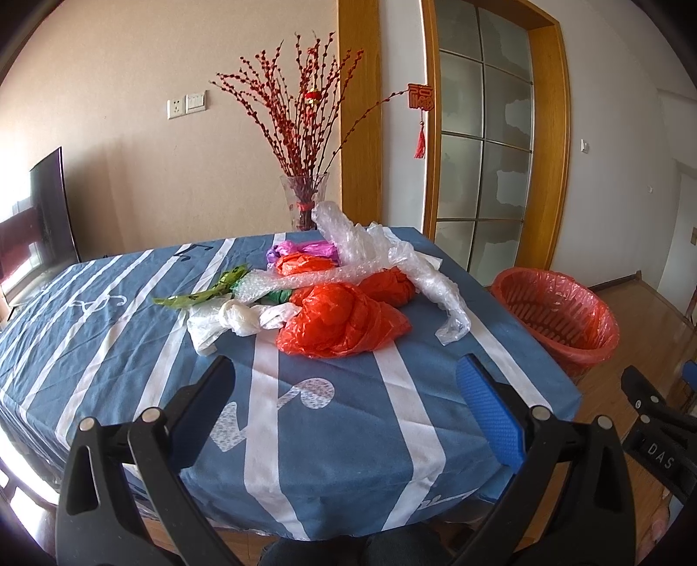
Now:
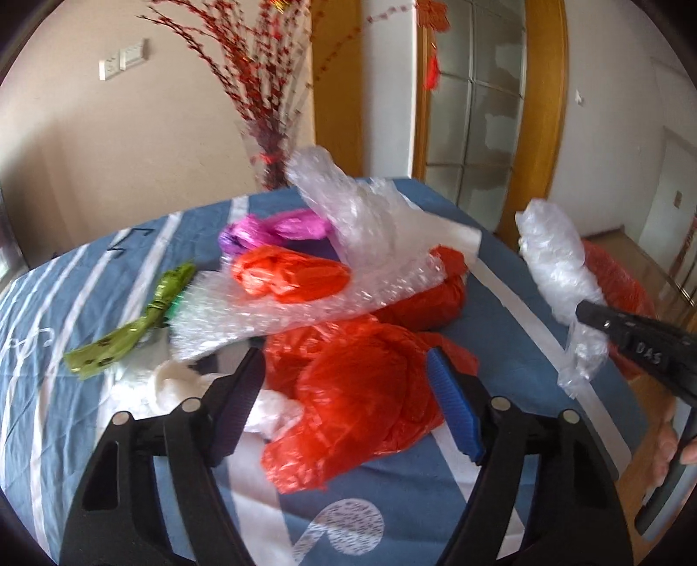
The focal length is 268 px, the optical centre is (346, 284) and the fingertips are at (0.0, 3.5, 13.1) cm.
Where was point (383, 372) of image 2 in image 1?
[339, 297]
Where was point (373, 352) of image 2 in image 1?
[335, 288]
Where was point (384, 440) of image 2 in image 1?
[340, 339]
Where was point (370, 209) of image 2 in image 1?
[357, 239]
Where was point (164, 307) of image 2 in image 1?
[228, 284]
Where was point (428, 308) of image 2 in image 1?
[384, 292]
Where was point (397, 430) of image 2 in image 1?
[348, 334]
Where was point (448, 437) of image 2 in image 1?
[383, 358]
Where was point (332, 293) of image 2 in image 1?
[325, 269]
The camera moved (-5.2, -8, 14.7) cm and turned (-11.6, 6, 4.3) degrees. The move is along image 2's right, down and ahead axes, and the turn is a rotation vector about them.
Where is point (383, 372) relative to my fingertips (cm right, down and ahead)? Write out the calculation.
Match in image 1: (339, 297)
Lens distortion: small
Corrected for the turn = (339, 297) rotated by (11.6, -6, -4.3) degrees = (309, 244)
Disparity in y = 244 - 372 = -128 px
Pixels from centre = 244 - 284 = -40 px
Depth = (focal length · move down - pixels from centre · move ahead) / disparity = (268 · (-8) - (-40) · 14.7) / (-128) = (-2144 - (-588)) / (-128) = -1556 / (-128) = 12.2 cm
Right of the camera = (x - centre x) · depth / focal length = (383 - 346) · 12.2 / 268 = 1.7 cm
Down from the camera = (y - centre y) · depth / focal length = (372 - 284) · 12.2 / 268 = 4.0 cm
Offset = (right, down, depth) - fingertips = (1.7, 4.0, 12.2) - (0.0, 3.5, 13.1) = (1.7, 0.5, -0.9) cm
Would the fingertips close on that exact spot? yes
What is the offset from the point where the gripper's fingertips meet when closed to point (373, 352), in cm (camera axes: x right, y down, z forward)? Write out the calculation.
Match in image 1: (335, 288)
Lens distortion: small
Corrected for the turn = (335, 288) rotated by (11.6, -6, -4.3) degrees = (304, 235)
Disparity in y = 235 - 352 = -117 px
Pixels from centre = 235 - 284 = -49 px
Depth = (focal length · move down - pixels from centre · move ahead) / disparity = (268 · (-8) - (-49) · 14.7) / (-117) = (-2144 - (-720.3)) / (-117) = -1423.7 / (-117) = 12.2 cm
Right of the camera = (x - centre x) · depth / focal length = (373 - 346) · 12.2 / 268 = 1.2 cm
Down from the camera = (y - centre y) · depth / focal length = (352 - 284) · 12.2 / 268 = 3.1 cm
Offset = (right, down, depth) - fingertips = (1.2, 3.1, 12.2) - (0.0, 3.5, 13.1) = (1.2, -0.4, -0.9) cm
Would the fingertips close on that exact spot? yes
